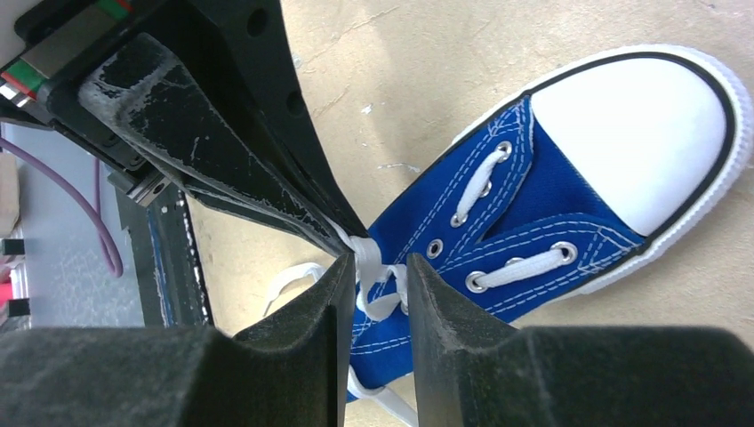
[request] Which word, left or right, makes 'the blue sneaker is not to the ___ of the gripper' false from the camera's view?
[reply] Right
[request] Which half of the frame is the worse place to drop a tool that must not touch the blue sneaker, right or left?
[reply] Right
